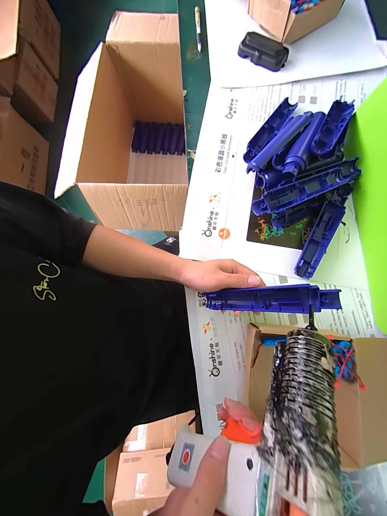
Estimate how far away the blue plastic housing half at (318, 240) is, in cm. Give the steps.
Edge pixels: (340, 190), (299, 277)
Real size across the view: about 17.7 cm
Size in pixels = sqrt((340 - 299)^2 + (277 - 190)^2) = 96 px
Focal length: about 180 px
Distance from the camera = focal length * real size / size in pixels = 180 * 17.7 / 96 = 33.2 cm
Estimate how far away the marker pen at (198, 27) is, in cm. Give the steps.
Edge pixels: (196, 6), (199, 54)
Real size across the view: about 11.6 cm
Size in pixels = sqrt((199 - 196)^2 + (54 - 6)^2) = 48 px
Distance from the camera = focal length * real size / size in pixels = 180 * 11.6 / 48 = 43.5 cm
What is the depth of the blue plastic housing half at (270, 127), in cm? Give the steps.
Edge pixels: (296, 102), (246, 163)
Real size across the view: about 16.2 cm
Size in pixels = sqrt((296 - 246)^2 + (163 - 102)^2) = 79 px
Distance from the camera = focal length * real size / size in pixels = 180 * 16.2 / 79 = 36.9 cm
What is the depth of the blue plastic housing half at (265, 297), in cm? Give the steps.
Edge pixels: (205, 299), (340, 299)
Real size across the view: about 18.3 cm
Size in pixels = 340 - 205 = 135 px
Distance from the camera = focal length * real size / size in pixels = 180 * 18.3 / 135 = 24.4 cm
